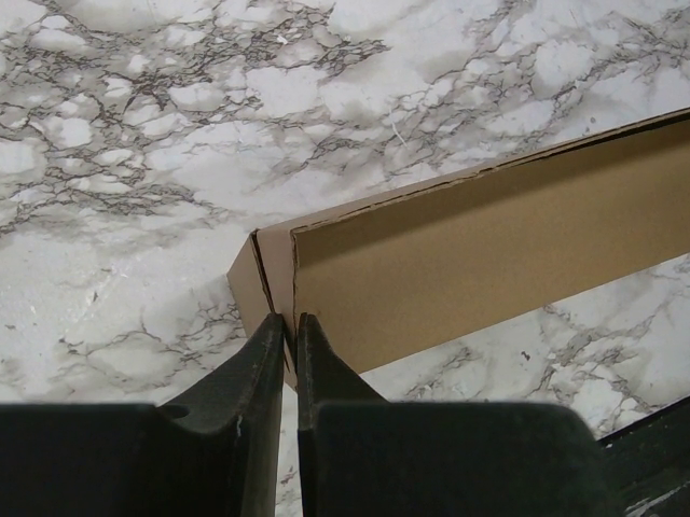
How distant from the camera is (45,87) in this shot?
1.028 ft

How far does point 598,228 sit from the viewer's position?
0.207 m

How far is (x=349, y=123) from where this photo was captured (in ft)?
1.242

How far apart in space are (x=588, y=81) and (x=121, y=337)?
0.466m

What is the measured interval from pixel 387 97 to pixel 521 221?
231 millimetres

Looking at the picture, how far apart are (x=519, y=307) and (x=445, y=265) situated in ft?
0.121

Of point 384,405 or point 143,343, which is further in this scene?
point 143,343

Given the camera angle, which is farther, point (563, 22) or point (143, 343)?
point (563, 22)

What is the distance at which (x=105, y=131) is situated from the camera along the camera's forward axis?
0.322 m

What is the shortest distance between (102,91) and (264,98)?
4.61 inches

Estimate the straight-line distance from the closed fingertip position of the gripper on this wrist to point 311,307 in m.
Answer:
0.022

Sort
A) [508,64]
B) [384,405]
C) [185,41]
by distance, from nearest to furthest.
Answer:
[384,405], [185,41], [508,64]

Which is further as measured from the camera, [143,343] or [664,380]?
[664,380]

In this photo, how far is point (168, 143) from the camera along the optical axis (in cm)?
33.5

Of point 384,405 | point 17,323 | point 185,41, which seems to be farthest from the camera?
point 185,41

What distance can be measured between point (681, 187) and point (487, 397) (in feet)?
0.743

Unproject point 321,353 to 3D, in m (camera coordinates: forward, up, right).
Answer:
(0.106, -0.022, -0.005)

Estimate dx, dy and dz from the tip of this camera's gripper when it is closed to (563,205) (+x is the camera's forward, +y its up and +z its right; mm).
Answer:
(55, 43, 109)

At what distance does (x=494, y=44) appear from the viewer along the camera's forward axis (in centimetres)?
42.8

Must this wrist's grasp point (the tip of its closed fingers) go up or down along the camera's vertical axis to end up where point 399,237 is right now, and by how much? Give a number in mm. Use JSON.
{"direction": "up", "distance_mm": 29}

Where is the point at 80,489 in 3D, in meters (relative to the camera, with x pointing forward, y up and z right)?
(0.029, -0.015, -0.017)

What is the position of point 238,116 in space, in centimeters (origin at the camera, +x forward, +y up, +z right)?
(35.2, 10.8, -8.1)

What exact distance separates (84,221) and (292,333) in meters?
0.235

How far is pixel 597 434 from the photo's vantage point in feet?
1.372

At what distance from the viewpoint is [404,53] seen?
0.400 m

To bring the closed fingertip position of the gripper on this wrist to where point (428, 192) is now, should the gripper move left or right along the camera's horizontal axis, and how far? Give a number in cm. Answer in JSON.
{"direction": "right", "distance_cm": 4.9}

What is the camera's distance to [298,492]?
338 millimetres
